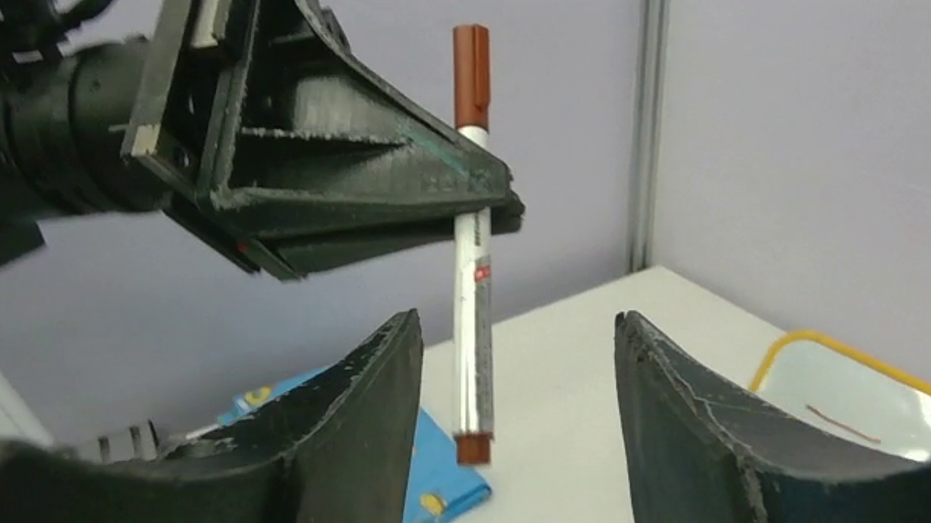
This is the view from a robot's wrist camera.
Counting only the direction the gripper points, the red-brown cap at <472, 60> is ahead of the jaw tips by 0.09 m.
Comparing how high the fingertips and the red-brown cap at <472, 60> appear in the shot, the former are lower.
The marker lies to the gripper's left.
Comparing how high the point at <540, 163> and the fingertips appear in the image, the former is higher.
